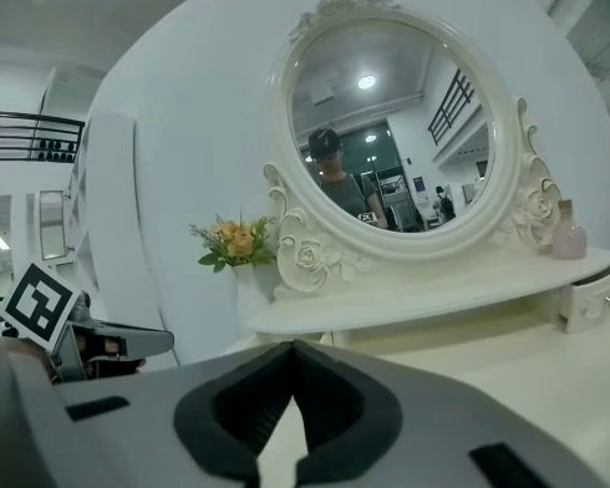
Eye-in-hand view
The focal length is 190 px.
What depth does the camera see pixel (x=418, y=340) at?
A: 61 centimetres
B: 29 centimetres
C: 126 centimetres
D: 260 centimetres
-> B
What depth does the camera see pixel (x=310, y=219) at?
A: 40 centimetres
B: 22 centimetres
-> A
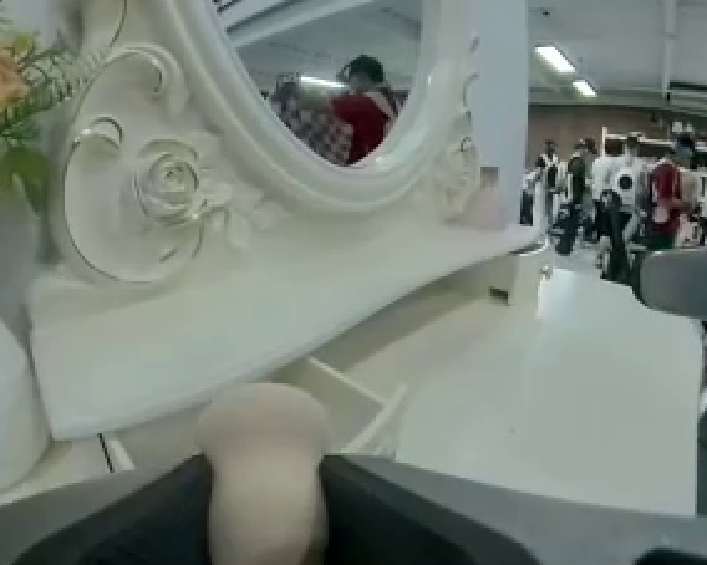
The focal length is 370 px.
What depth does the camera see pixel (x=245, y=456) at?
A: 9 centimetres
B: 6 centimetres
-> A
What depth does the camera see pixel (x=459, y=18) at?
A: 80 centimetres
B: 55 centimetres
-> B
